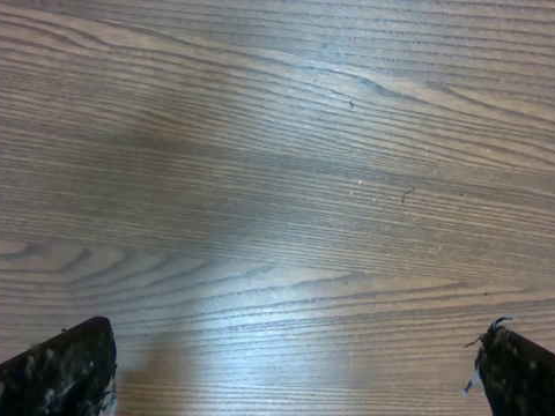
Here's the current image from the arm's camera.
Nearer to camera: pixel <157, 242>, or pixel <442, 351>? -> pixel <157, 242>
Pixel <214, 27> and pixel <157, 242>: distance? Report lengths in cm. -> 16.4
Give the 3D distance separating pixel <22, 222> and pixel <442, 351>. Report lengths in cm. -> 37.7
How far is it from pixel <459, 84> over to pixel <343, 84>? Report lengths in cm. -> 9.3
